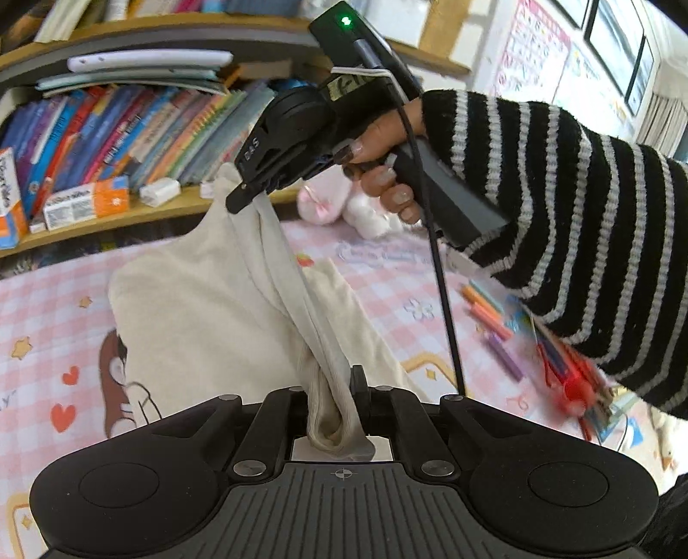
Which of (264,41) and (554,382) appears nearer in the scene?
(554,382)

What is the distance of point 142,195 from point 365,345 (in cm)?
39.7

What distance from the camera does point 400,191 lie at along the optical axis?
0.579 feet

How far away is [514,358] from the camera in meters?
0.360

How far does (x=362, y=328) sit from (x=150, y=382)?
0.762ft

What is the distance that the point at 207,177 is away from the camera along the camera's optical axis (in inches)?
18.77

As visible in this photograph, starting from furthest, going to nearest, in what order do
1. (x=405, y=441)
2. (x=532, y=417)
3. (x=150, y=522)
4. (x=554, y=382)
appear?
(x=554, y=382) > (x=532, y=417) > (x=405, y=441) > (x=150, y=522)

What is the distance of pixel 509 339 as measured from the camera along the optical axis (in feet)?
1.303

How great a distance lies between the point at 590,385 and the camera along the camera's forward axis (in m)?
0.306

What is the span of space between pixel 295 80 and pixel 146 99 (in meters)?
0.262

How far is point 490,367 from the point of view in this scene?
355 millimetres

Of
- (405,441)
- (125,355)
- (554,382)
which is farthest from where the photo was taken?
(554,382)

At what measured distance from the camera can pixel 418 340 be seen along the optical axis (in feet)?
1.208

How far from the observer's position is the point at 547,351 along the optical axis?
38.0cm

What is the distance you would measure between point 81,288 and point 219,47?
0.415 meters

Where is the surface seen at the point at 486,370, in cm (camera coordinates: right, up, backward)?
(16.9, -9.0, -34.9)

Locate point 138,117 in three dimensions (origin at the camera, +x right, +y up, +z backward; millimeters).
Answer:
(-305, 263, -348)

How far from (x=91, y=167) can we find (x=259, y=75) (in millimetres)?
316

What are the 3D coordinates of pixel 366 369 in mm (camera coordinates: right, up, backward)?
(22, -76, -322)

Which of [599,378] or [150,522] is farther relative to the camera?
[599,378]

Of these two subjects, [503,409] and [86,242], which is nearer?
[503,409]

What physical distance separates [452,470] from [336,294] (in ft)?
1.127

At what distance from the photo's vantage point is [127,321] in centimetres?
28.6
